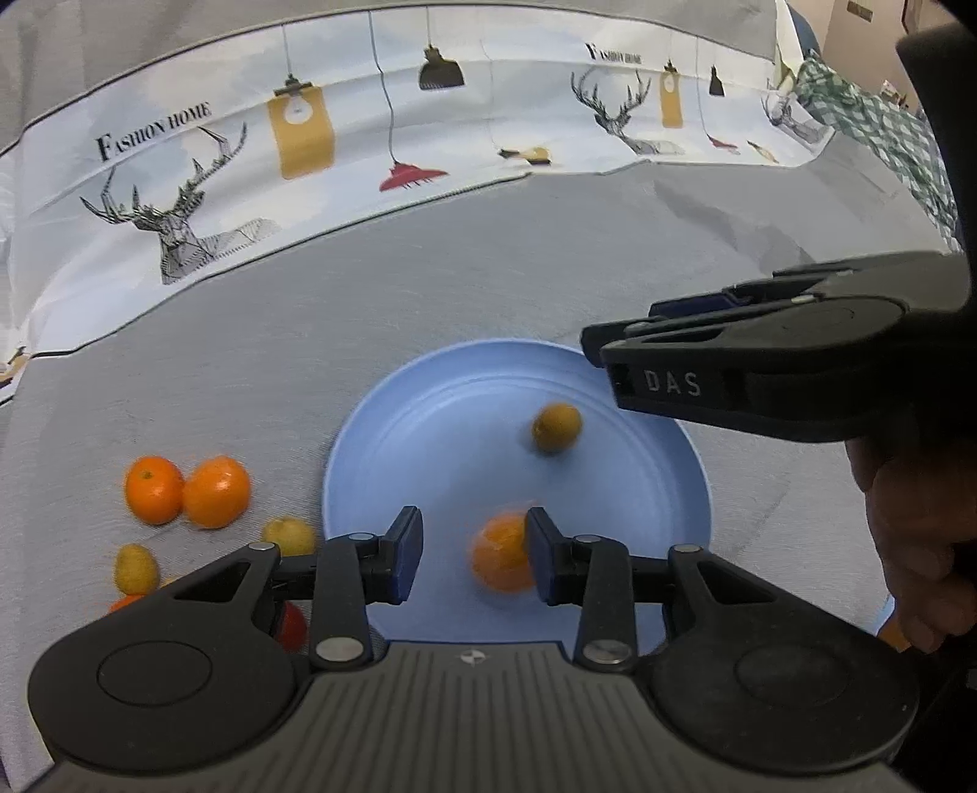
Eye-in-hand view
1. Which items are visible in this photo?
Fruit, a plate, grippers, a hand and a printed cloth.
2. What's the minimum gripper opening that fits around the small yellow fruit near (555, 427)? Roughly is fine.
3 cm
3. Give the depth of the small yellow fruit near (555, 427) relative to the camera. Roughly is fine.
25 cm
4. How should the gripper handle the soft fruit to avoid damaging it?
Grasp it gently, without squeezing.
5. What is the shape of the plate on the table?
Round
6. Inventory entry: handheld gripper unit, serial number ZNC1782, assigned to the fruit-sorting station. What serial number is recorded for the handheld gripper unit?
ZNC1782
